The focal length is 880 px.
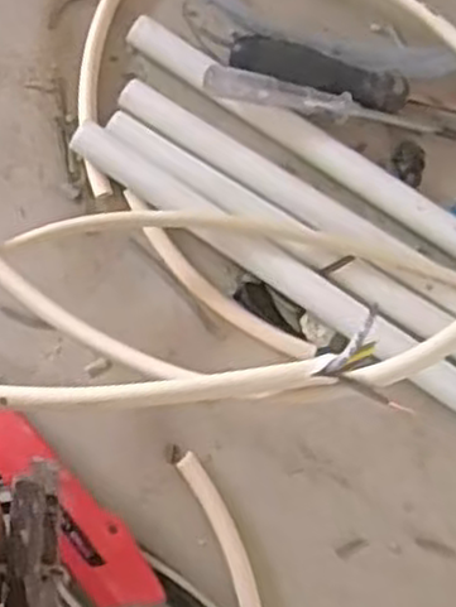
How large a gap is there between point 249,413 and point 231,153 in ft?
0.48

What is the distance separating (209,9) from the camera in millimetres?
532

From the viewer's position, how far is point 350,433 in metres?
0.50

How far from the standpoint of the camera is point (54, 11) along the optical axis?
52.3 cm

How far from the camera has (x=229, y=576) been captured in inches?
18.98

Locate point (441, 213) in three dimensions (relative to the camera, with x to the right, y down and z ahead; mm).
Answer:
(122, -52, 512)

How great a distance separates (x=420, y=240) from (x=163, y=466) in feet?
0.64

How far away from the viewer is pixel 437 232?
0.51 metres

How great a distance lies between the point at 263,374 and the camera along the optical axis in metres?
0.39

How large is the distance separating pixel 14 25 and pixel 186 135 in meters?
0.13

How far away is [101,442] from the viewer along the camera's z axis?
0.48 m

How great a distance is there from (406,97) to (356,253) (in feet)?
0.32

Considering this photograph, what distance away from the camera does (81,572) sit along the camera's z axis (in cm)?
44.6

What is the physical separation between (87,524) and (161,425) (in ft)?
0.21

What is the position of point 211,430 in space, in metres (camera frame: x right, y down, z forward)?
(-0.010, 0.068, 0.492)

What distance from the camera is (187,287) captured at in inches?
19.81

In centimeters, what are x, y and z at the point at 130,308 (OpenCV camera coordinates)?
(-5.5, 0.2, 49.4)
